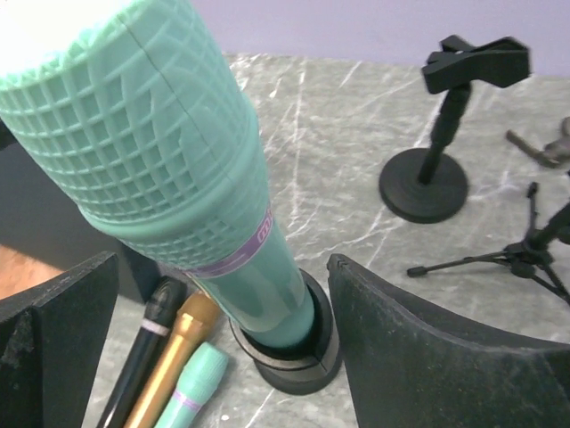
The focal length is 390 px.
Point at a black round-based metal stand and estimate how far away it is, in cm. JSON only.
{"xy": [424, 202], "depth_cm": 49.2}
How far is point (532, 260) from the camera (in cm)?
39.5
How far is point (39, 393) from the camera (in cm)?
9.2
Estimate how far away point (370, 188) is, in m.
0.54
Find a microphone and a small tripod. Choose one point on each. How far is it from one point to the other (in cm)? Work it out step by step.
Microphone: at (204, 370), depth ≈ 44.0 cm
Small tripod: at (524, 256), depth ≈ 39.9 cm
Difference in the image plane ≈ 36.3 cm
Depth difference = 44.0 − 39.9 = 4.1 cm
Straight-line distance = √(difference in the image plane² + depth difference²) = √(36.3² + 4.1²) = 36.5 cm
